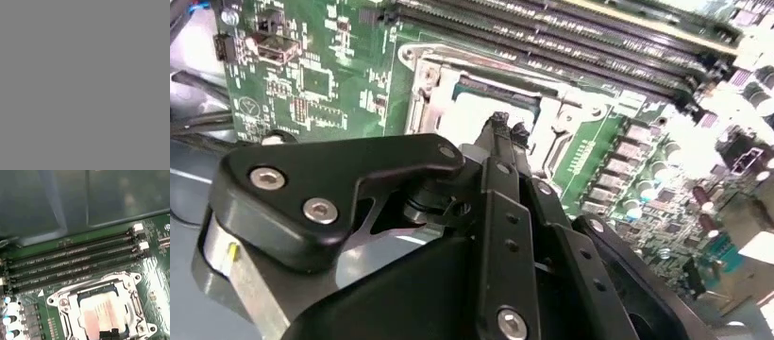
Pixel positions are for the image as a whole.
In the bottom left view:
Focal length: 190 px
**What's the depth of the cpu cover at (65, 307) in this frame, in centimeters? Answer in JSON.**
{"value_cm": 19.5}

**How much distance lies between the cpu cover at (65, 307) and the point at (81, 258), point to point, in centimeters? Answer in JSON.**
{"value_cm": 5.4}

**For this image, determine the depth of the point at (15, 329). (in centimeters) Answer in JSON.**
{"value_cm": 19.3}

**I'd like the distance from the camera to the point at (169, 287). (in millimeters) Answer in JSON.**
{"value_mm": 201}

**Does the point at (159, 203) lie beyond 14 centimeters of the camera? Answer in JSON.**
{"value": true}

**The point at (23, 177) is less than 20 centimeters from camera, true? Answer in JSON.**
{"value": true}

